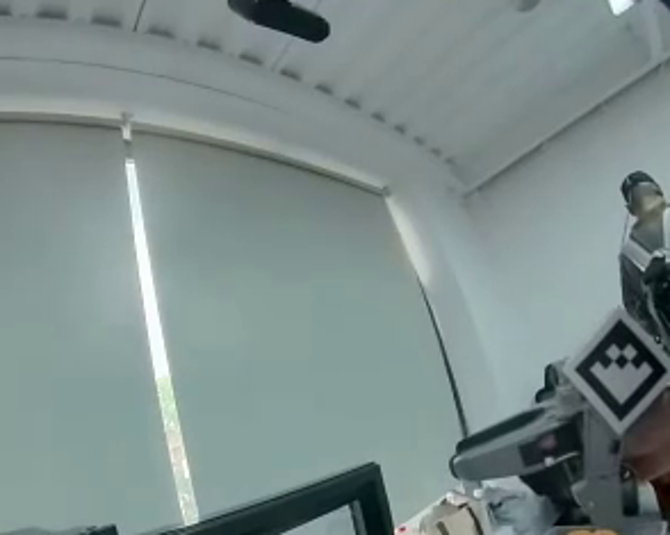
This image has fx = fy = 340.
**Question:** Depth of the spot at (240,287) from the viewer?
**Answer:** 1.33 metres

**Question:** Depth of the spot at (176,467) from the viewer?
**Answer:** 0.80 metres

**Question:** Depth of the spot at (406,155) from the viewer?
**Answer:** 2.61 metres

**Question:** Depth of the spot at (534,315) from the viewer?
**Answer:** 2.65 metres

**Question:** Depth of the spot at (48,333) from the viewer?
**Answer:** 0.76 metres

